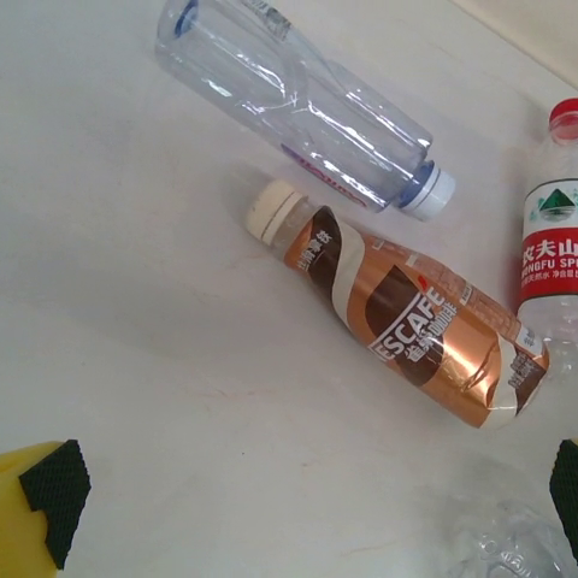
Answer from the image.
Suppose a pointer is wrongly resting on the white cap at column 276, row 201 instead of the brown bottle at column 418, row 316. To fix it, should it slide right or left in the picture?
right
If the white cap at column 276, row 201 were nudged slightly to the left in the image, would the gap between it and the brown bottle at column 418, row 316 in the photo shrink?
no
